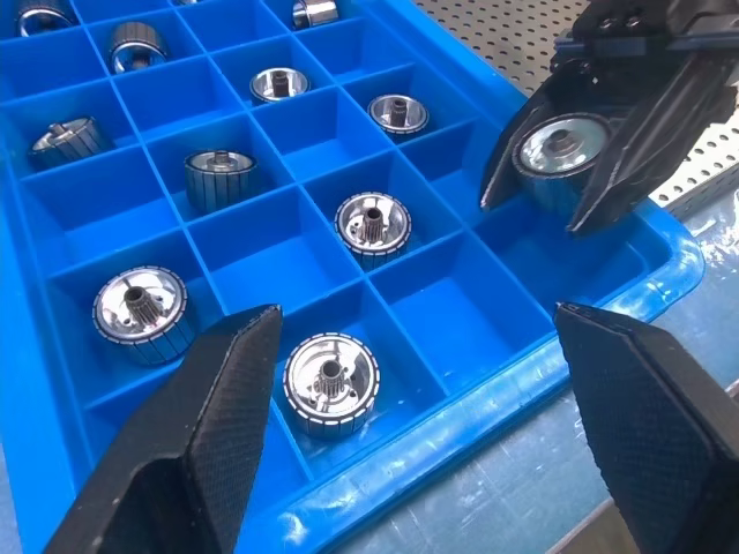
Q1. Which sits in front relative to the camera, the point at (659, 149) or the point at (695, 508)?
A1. the point at (695, 508)

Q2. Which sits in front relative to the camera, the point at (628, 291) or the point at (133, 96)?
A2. the point at (628, 291)

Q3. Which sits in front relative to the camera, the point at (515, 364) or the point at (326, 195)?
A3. the point at (515, 364)

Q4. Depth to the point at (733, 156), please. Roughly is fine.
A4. 0.30 m

